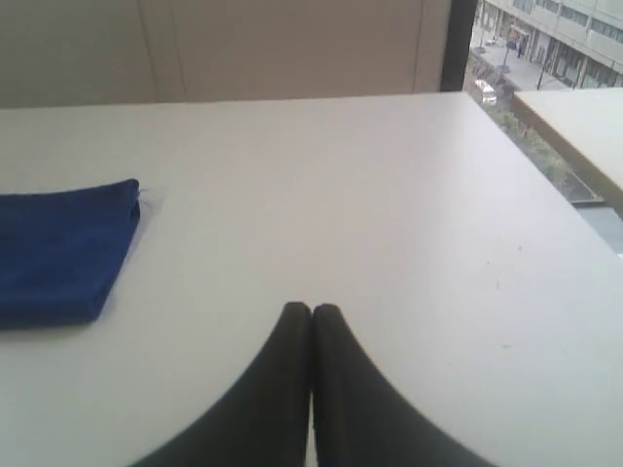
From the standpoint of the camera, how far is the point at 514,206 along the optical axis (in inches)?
18.21

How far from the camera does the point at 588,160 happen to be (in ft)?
1.873

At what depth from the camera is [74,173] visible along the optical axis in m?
0.540

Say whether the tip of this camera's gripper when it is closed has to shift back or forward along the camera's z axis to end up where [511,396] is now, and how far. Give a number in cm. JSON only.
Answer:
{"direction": "forward", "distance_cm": 16.8}

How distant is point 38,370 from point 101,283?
77 millimetres

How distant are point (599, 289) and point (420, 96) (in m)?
0.423

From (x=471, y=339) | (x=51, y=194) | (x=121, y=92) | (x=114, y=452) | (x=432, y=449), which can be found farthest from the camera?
(x=121, y=92)

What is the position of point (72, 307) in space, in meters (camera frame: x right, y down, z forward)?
(-0.168, 0.066, 0.342)

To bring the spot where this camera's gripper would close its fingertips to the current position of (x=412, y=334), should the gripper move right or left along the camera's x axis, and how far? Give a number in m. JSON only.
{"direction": "right", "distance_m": 0.071}

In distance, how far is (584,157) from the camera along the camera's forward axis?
0.579m

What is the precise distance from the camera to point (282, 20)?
985mm

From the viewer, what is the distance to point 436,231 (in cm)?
43.1

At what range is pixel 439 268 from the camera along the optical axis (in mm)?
389

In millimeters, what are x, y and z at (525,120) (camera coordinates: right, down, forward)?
(319, -139, 719)

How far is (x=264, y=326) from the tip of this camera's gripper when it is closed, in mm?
227

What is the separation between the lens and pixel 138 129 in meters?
0.637

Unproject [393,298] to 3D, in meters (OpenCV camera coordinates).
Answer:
(0.063, 0.063, 0.360)

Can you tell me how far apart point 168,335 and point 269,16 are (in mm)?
804

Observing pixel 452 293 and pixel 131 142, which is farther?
pixel 131 142

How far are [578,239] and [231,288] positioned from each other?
0.976 feet

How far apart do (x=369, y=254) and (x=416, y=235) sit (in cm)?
5.1

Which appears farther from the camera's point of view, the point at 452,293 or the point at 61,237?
the point at 61,237

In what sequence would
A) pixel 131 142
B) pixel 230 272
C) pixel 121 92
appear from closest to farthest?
pixel 230 272, pixel 131 142, pixel 121 92

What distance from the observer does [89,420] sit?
281 mm

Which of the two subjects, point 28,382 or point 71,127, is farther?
point 71,127

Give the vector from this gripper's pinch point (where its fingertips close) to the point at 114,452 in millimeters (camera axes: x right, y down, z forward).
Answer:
(-106, 98, 144)

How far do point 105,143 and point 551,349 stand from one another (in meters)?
0.534
